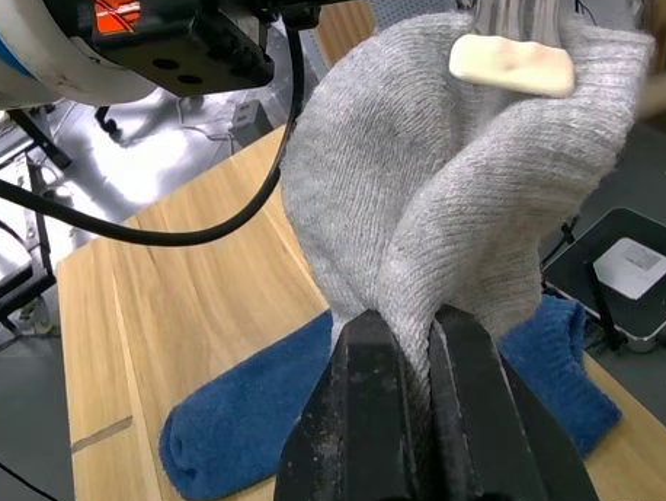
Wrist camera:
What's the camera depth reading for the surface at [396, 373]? ~71 mm.
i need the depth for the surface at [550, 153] ~87 mm.
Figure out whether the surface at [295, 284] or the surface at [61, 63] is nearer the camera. The surface at [61, 63].
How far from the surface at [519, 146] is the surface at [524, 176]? ~5 mm.
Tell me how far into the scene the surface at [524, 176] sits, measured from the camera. ~89 mm.
